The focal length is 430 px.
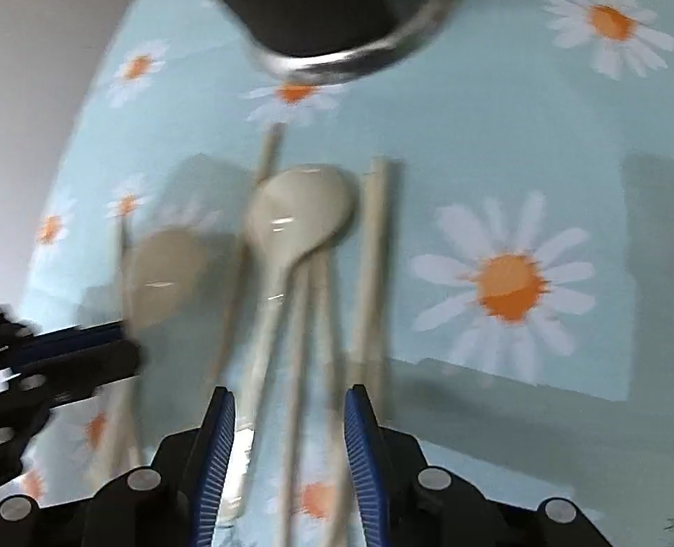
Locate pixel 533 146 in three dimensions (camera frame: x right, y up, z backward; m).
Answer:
(0.075, 0.048, -0.145)

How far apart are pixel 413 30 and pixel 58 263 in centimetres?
25.4

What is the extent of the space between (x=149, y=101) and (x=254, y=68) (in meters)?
0.08

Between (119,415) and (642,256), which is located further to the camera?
(119,415)

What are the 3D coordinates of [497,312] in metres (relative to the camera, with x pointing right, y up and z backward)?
(0.055, -0.013, -0.138)

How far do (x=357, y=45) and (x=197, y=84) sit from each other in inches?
4.14

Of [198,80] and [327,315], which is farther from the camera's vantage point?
[198,80]

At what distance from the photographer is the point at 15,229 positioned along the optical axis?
1.09 m

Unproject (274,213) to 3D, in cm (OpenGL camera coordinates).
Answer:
(-2.5, 2.4, -16.8)

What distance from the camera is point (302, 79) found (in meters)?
0.19

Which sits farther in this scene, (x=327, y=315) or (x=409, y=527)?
(x=327, y=315)

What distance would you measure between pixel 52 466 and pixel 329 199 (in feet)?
0.77

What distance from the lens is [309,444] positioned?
0.499 ft

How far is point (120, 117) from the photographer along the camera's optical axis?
0.824ft

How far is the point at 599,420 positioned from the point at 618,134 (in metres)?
0.10

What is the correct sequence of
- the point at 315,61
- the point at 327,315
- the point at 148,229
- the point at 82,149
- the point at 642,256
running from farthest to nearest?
the point at 82,149 > the point at 148,229 > the point at 315,61 > the point at 327,315 > the point at 642,256

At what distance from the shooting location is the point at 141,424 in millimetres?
185

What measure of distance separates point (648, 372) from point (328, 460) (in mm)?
119

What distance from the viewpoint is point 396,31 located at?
168mm

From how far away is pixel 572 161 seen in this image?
0.452 feet

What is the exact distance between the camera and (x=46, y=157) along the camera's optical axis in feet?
3.77

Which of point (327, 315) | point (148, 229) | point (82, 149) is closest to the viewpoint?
point (327, 315)

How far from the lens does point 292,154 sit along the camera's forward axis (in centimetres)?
18.5
